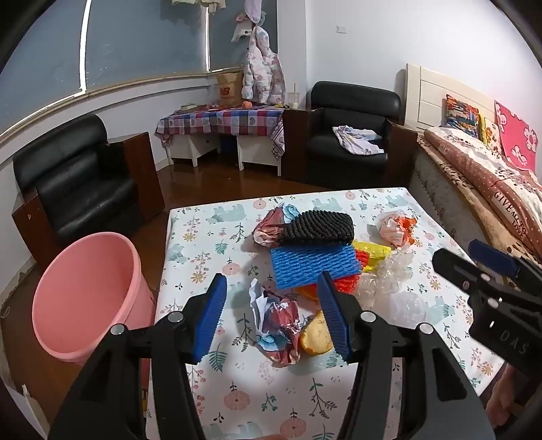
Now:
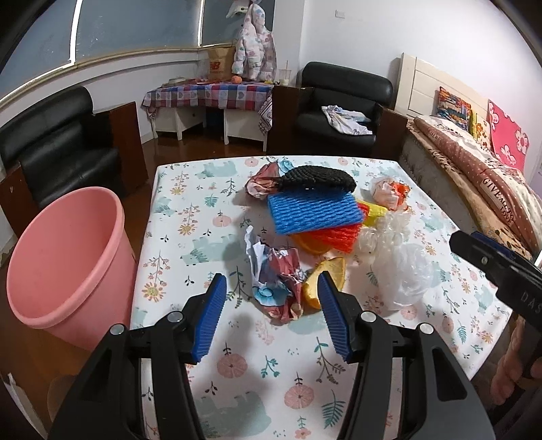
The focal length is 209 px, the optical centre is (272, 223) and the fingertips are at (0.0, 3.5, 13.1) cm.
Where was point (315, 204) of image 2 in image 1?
[314, 258]
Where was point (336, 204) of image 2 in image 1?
[334, 256]
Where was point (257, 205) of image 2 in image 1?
[264, 252]
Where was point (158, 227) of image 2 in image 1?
[172, 275]
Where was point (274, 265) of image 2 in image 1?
[275, 317]
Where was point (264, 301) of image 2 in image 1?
[267, 347]
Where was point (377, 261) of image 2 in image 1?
[375, 305]
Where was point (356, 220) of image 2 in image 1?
[353, 271]
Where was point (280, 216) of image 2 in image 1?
[280, 272]
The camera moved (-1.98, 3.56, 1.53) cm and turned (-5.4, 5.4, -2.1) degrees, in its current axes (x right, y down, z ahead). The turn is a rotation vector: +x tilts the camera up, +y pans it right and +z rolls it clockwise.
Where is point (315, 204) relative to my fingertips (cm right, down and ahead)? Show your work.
Match in image 1: (314, 258)
Lens distortion: small
Without the rotation = (314, 258) rotated by (5.4, -5.4, 2.1) degrees = (293, 239)
Shift in y = 239 − 204 = 35 px
Pixels from centre = 239 − 223 = 16 px
Depth = (focal length × move down − pixels from centre × move ahead) / shift = (209 × 3.56 − 16 × 1.53) / 35 = (744.04 − 24.48) / 35 = 719.56 / 35 = 20.6 cm
Right of the camera ≈ 4.4 cm
Down from the camera ≈ -1.9 cm
Offset = (right, down, depth) − fingertips = (4.4, -1.9, 20.6) − (0.0, 3.5, 13.1) = (4.4, -5.4, 7.5) cm
Between the fingers? no
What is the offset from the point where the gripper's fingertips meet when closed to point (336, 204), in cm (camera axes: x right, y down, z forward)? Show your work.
Match in image 1: (334, 256)
Lens distortion: too large to triangulate
Depth ≈ 20.0 cm
Right of the camera ≈ 6.3 cm
Down from the camera ≈ -1.9 cm
Offset = (right, down, depth) − fingertips = (6.3, -1.9, 20.0) − (0.0, 3.5, 13.1) = (6.3, -5.4, 6.9) cm
Between the fingers? no
